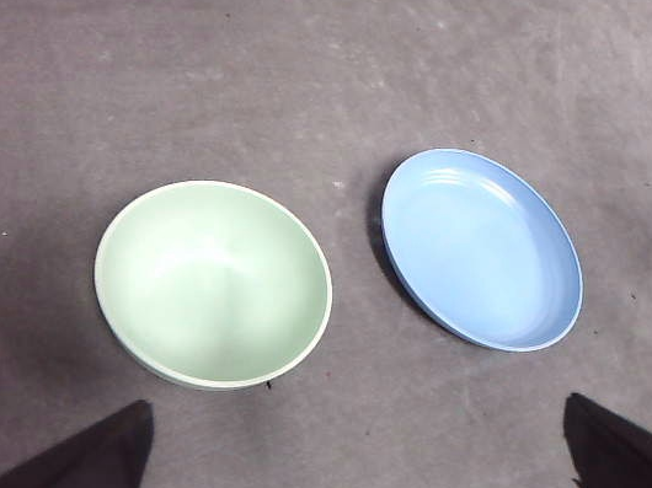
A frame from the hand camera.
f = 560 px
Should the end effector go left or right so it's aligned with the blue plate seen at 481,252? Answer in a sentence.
Compared with the jaws, the blue plate seen at 481,252 is off to the right.
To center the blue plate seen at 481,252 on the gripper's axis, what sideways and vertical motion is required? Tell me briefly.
Move the gripper 10.6 cm right and 8.1 cm down.
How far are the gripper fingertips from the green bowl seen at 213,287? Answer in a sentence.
The separation between the fingertips and the green bowl seen at 213,287 measures 28.6 cm.
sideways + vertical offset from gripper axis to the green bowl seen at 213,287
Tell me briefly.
The gripper should go 10.4 cm left and 7.1 cm down.
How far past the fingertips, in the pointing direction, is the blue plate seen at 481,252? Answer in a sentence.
Along where the gripper points, the separation between its tips and the blue plate seen at 481,252 is 36.9 cm.
